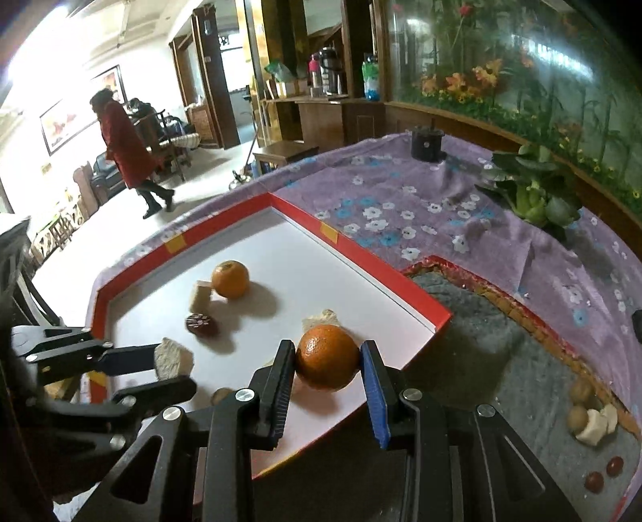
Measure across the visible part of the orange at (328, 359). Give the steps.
Actual span ≈ 3.1 cm
Endpoints: (328, 325), (328, 390)
Span in the image = 390 - 325 = 65 px
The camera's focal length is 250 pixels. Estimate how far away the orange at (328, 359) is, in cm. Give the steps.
Distance from the camera = focal length · actual span / span in the image = 250 · 3.1 / 65 = 11.9 cm
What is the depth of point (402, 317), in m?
0.182
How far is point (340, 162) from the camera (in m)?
0.398
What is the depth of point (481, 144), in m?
0.874
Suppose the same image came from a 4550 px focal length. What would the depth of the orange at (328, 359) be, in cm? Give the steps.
Distance from the camera = focal length · actual span / span in the image = 4550 · 3.1 / 65 = 217.0 cm
